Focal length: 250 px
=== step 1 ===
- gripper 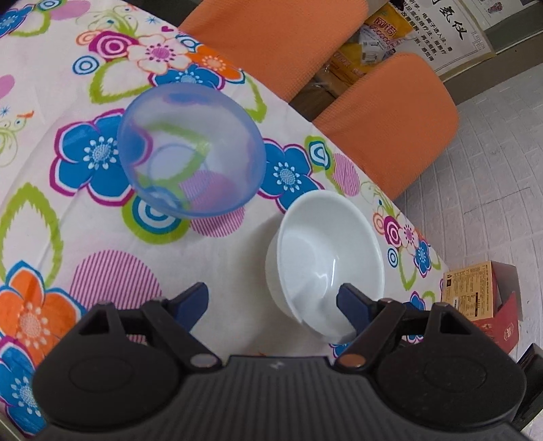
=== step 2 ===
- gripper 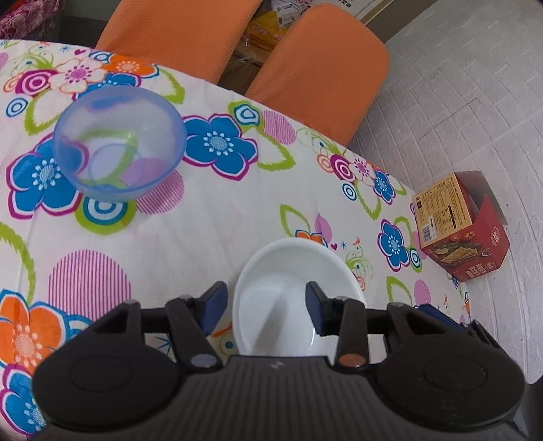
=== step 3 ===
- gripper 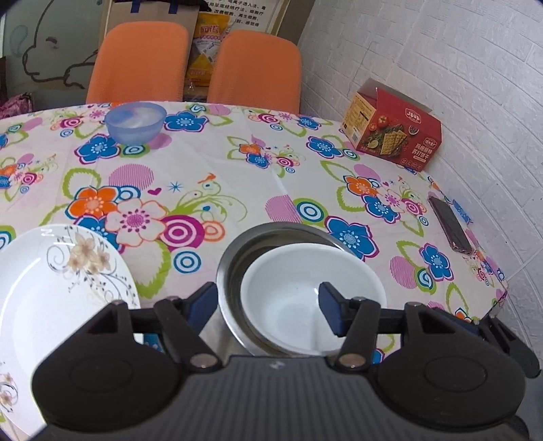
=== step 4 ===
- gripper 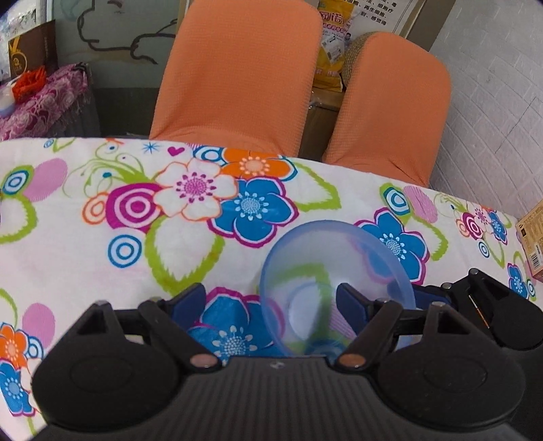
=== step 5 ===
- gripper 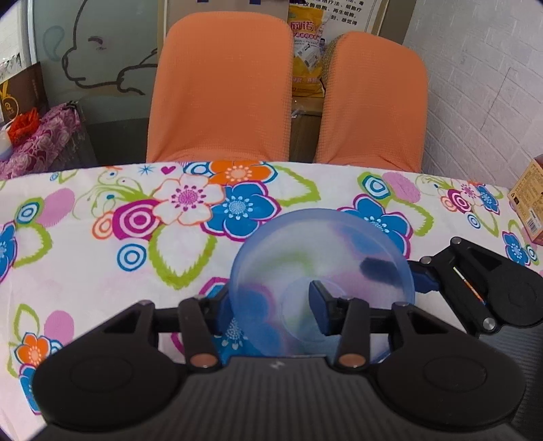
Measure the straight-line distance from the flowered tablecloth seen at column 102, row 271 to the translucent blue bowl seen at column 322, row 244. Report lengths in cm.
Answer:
Around 17.5 cm.
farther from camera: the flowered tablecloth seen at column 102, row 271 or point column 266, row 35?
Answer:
I think point column 266, row 35.
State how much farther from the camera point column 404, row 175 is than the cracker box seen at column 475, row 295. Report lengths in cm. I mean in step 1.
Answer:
41.8 cm behind.
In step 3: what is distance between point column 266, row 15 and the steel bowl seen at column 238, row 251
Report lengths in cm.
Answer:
Around 140.7 cm, point to point.
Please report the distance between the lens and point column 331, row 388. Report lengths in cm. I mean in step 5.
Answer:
Its depth is about 5.0 cm.
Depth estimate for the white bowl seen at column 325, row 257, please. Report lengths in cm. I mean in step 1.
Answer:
It's about 23.2 cm away.
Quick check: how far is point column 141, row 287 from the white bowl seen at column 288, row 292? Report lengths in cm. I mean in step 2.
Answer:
Around 11.2 cm.
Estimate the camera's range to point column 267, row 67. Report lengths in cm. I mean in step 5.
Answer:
Approximately 53.1 cm.
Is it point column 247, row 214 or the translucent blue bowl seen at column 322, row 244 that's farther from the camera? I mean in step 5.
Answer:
Point column 247, row 214 sits farther back.
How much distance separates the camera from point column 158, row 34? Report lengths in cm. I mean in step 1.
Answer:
19.5 cm.
